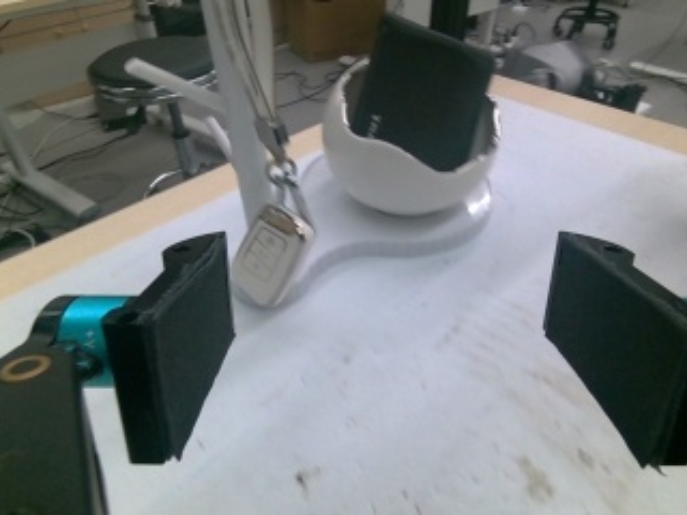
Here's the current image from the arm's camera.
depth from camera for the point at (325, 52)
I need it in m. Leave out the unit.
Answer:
2.578
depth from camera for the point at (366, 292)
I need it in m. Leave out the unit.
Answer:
0.329
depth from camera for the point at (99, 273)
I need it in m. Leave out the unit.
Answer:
0.350
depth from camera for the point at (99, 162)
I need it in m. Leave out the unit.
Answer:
1.773
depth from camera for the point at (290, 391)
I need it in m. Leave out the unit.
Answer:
0.271
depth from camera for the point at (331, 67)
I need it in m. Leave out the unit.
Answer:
2.479
